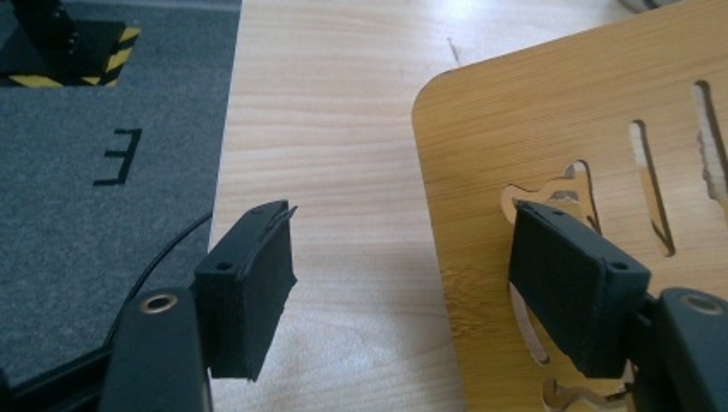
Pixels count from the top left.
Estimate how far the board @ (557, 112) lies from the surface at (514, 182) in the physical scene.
About 2.1 centimetres.

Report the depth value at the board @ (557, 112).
About 9.6 centimetres.

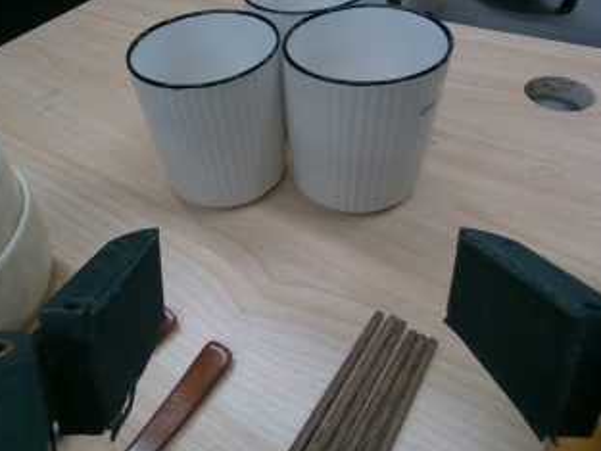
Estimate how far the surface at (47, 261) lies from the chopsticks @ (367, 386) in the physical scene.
About 17.8 centimetres.

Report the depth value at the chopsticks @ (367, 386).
About 19.5 centimetres.

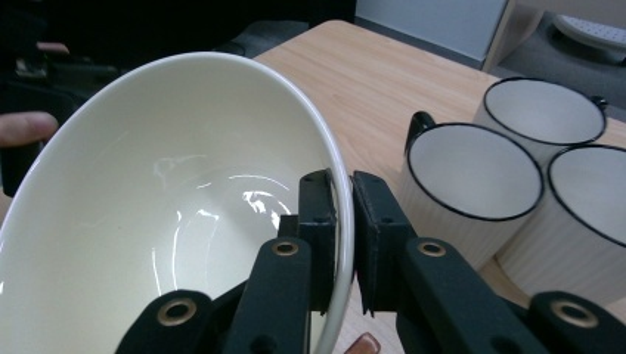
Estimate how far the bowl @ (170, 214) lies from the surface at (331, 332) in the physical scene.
About 10.0 centimetres.

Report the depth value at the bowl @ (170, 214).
About 14.2 centimetres.

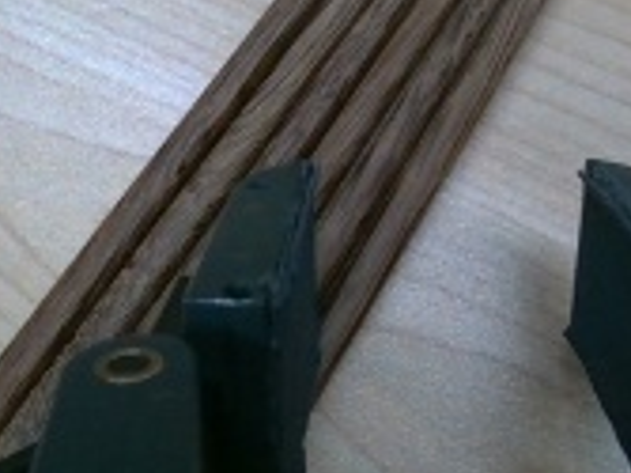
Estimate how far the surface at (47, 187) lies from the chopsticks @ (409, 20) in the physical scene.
About 6.1 centimetres.

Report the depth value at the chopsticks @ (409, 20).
About 12.5 centimetres.

